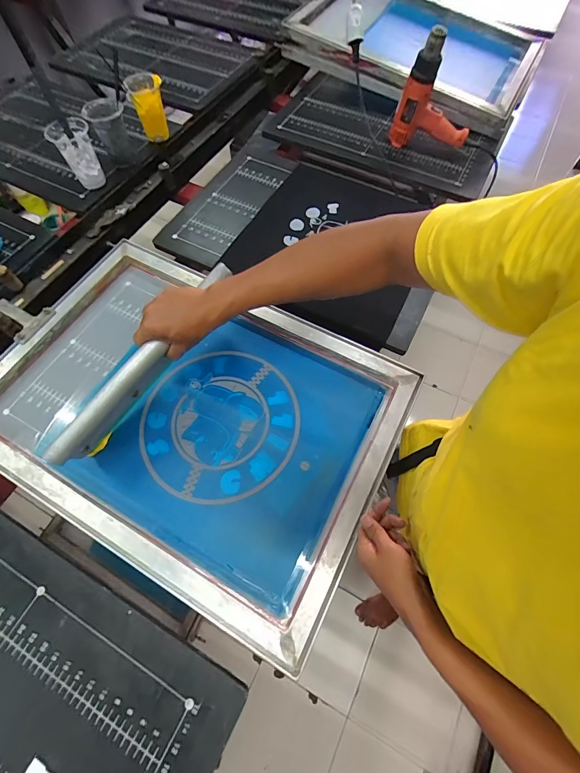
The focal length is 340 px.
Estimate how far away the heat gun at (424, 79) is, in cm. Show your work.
Endpoints: (438, 25), (439, 141)
Real span ≈ 26.4 cm
Span in pixels = √((439 - 438)² + (141 - 25)²) = 116 px
Depth = focal length · real span / span in pixels = 340 · 26.4 / 116 = 77.4 cm
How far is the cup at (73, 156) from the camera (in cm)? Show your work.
Endpoints: (55, 120), (105, 184)
Real span ≈ 18.9 cm
Span in pixels = √((105 - 55)² + (184 - 120)²) = 81 px
Depth = focal length · real span / span in pixels = 340 · 18.9 / 81 = 79.3 cm
